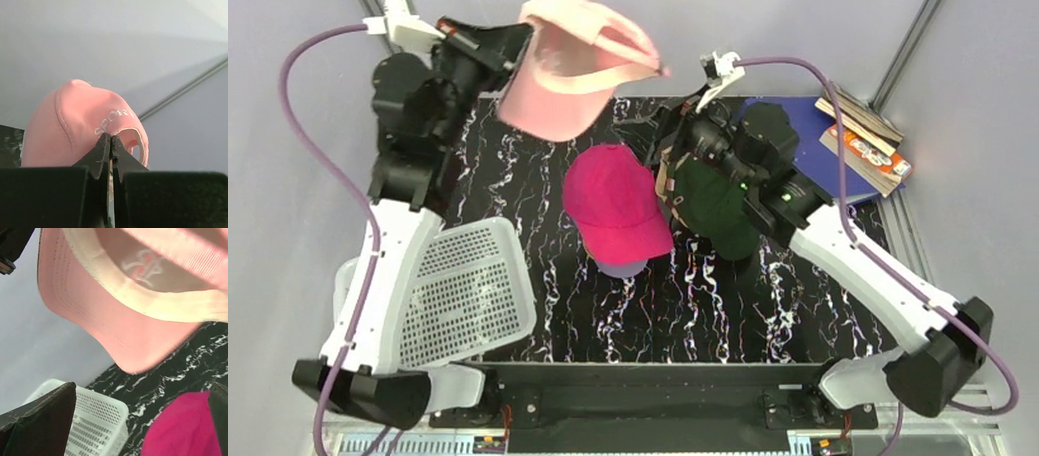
end effector approach distance the magenta hat seen at (189, 451) (centimetres): 1.2
the magenta hat seen at (189, 451) side-to-side offset from the fingertips (centimetres; use signs: + is right): 5.6
